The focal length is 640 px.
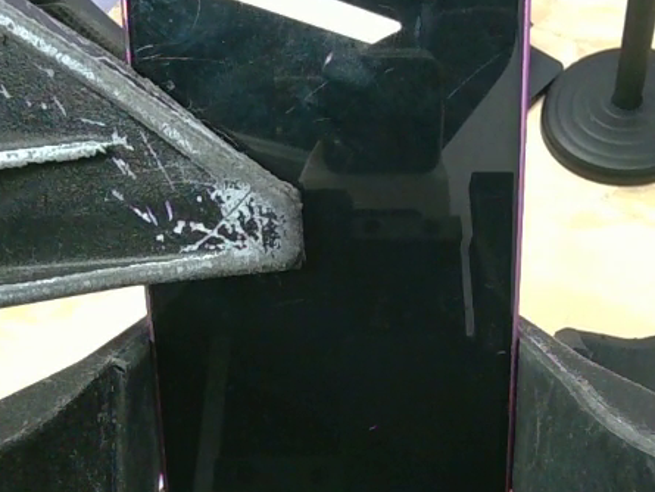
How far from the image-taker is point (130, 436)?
111 millimetres

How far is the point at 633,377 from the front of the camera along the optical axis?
0.593ft

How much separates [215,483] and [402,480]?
0.04 meters

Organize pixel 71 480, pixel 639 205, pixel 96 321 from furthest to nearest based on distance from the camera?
1. pixel 96 321
2. pixel 639 205
3. pixel 71 480

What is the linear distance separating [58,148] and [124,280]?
0.02 meters

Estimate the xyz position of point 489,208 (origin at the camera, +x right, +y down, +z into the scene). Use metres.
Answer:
(0.029, -0.007, 0.116)

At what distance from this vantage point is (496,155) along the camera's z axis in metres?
0.11

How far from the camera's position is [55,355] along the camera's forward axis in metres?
0.49

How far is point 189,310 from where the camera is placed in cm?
12.1

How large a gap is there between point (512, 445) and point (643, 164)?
1.124ft

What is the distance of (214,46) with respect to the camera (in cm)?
11.2

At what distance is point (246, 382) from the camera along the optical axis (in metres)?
0.12

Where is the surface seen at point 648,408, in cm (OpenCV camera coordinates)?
(4.5, 2.3, 8.7)

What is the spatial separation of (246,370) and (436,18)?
2.86 inches

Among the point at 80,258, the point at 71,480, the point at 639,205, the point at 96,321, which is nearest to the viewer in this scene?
the point at 71,480

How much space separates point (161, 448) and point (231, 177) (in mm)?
59

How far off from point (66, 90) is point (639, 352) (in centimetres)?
16.4

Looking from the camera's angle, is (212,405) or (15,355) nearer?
(212,405)

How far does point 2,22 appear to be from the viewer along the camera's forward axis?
98 millimetres

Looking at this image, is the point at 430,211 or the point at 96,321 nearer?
the point at 430,211

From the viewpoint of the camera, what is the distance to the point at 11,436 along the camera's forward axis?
78mm

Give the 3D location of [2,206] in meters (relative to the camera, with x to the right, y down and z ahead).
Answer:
(-0.055, -0.007, 0.108)
